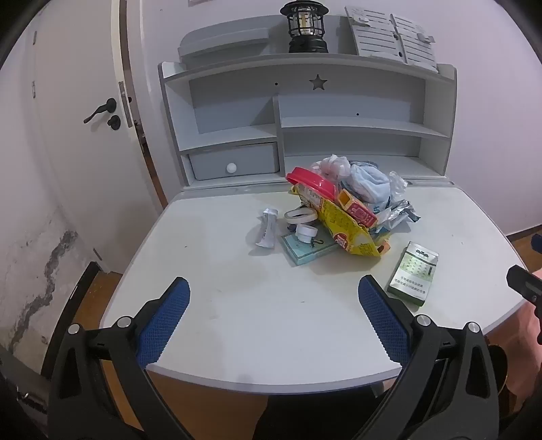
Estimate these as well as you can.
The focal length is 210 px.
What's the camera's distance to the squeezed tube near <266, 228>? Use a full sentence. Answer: In camera coordinates, the squeezed tube near <266, 228> has a depth of 337 mm.
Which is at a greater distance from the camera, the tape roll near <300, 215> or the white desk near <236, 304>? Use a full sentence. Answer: As for the tape roll near <300, 215> and the white desk near <236, 304>, the farther away is the tape roll.
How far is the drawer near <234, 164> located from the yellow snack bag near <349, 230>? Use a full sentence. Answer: The distance of the drawer near <234, 164> from the yellow snack bag near <349, 230> is about 340 mm.
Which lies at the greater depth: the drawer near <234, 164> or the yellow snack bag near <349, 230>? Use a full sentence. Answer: Of the drawer near <234, 164> and the yellow snack bag near <349, 230>, the more remote from the camera is the drawer.
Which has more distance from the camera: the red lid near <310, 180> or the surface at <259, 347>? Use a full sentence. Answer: When the surface at <259, 347> and the red lid near <310, 180> are compared by camera distance, the farther is the red lid near <310, 180>.
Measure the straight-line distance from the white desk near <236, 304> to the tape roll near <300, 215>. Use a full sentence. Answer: Measured point to point, the white desk near <236, 304> and the tape roll near <300, 215> are 162 mm apart.
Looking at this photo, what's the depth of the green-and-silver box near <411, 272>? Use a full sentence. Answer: The camera depth at the green-and-silver box near <411, 272> is 227 mm.
